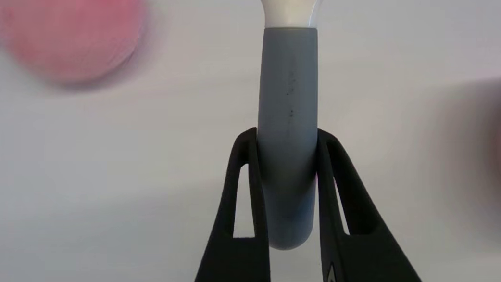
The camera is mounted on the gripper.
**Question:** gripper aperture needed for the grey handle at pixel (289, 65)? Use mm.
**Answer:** 22 mm.

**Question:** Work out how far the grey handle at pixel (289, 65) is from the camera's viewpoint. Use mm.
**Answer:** 108 mm.

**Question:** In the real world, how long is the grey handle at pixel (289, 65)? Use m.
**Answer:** 0.086 m.

